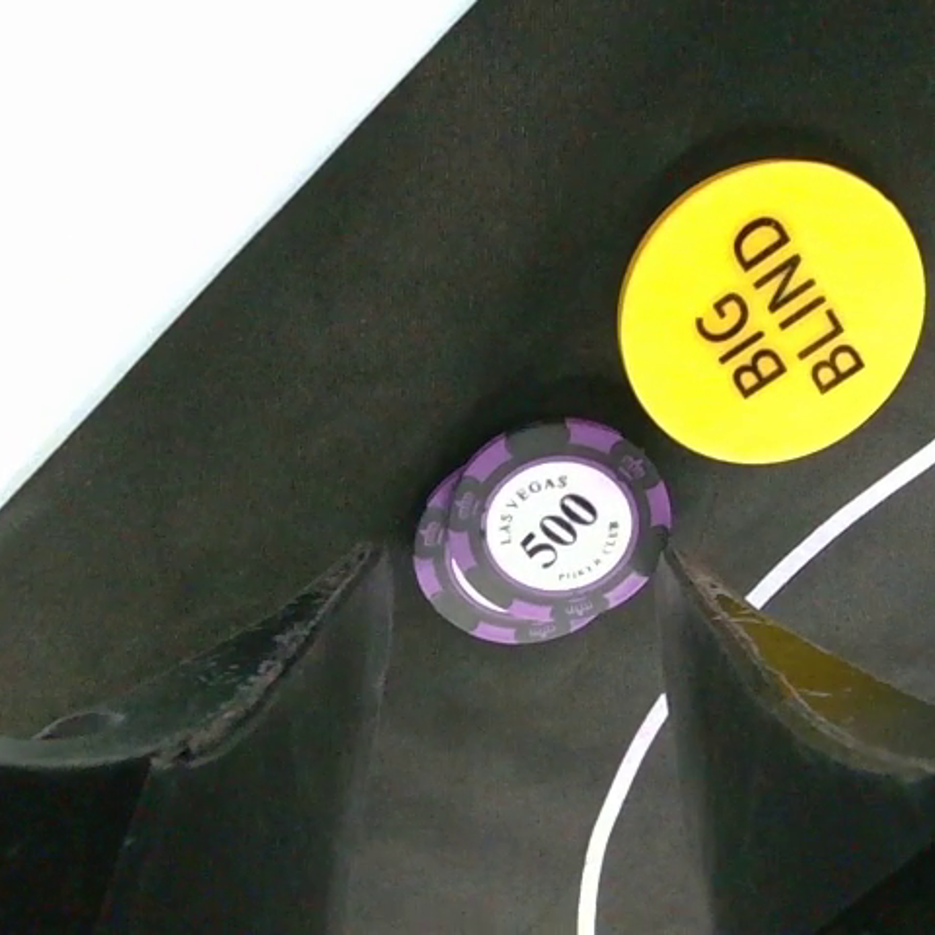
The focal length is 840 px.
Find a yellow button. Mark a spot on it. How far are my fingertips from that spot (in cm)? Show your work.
Where the fingertips would meet: pixel (516, 569), depth ≈ 14.9 cm
Yellow button: pixel (774, 291), depth ≈ 13.4 cm
Forward = object depth − fingertip depth = 13.4 − 14.9 = -1.5 cm
Right of the fingertips ≈ 4.2 cm
Down from the fingertips ≈ -4.6 cm
Straight-line distance = √(forward² + right² + down²) = √((-1.5)² + 4.2² + (-4.6)²) = 6.4 cm
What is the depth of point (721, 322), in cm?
13.6
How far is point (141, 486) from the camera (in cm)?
14.8
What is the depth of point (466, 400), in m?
0.144
